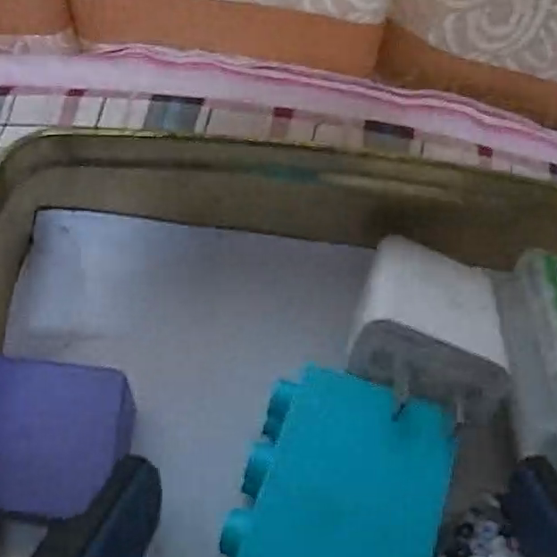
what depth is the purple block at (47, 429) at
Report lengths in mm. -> ~110 millimetres
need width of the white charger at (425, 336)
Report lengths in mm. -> ~36 millimetres
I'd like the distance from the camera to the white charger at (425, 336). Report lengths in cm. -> ~11.8 centimetres
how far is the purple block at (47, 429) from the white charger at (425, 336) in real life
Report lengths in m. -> ~0.088 metres
